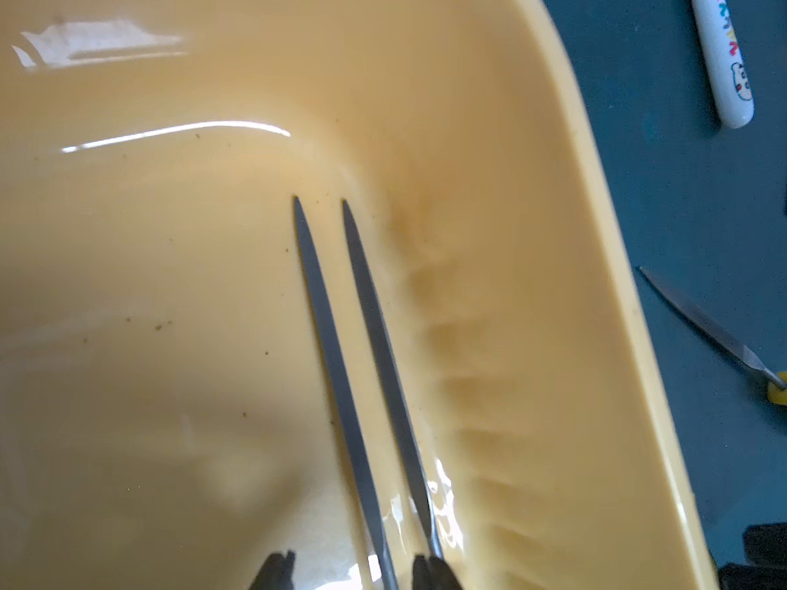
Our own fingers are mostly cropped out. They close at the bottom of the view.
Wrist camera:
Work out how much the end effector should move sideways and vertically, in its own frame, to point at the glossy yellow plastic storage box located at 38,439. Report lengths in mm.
70 millimeters to the left, 26 millimeters up

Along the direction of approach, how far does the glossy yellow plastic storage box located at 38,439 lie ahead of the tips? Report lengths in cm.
1.4 centimeters

